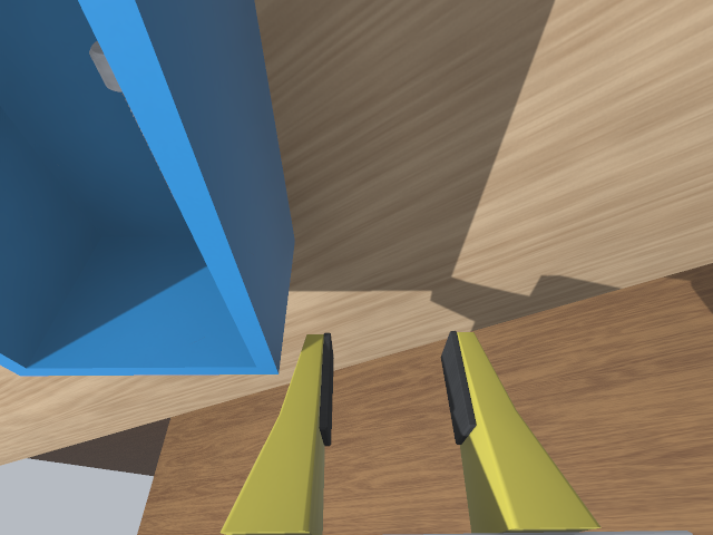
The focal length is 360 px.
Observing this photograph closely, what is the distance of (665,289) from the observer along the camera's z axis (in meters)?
0.444

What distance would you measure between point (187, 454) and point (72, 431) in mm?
505

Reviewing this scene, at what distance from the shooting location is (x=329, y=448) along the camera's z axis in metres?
0.590

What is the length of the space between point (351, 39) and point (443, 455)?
1.703ft

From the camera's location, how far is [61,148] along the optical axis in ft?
0.335

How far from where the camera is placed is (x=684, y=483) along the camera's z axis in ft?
1.158

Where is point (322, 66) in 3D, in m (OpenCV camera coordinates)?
(-0.008, -0.049, 0.089)

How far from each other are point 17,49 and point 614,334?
0.555m

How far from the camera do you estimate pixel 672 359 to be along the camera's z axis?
1.332 ft

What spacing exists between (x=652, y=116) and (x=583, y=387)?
43.2cm

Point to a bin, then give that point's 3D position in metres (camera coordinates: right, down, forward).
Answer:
[111,205], at (-0.080, -0.020, 0.119)

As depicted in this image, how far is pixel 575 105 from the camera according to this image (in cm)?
9.8

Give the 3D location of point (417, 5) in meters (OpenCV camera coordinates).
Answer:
(0.013, -0.057, 0.079)

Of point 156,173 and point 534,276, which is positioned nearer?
point 156,173

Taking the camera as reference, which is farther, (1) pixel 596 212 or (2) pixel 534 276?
(2) pixel 534 276

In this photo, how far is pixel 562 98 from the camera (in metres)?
0.096

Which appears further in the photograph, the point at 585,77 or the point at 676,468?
the point at 676,468

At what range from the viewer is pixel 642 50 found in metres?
0.087
